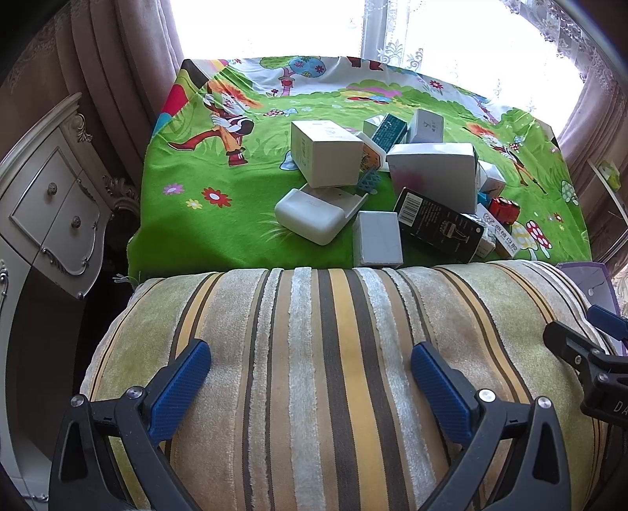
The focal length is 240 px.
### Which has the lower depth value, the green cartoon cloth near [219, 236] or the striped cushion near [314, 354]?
striped cushion

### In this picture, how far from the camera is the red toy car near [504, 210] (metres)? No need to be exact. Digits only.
0.23

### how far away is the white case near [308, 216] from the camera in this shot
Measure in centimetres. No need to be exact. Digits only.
21

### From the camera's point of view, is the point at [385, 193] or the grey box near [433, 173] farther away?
point at [385, 193]

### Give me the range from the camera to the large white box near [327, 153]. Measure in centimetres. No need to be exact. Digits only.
21

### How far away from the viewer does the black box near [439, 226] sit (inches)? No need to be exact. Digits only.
7

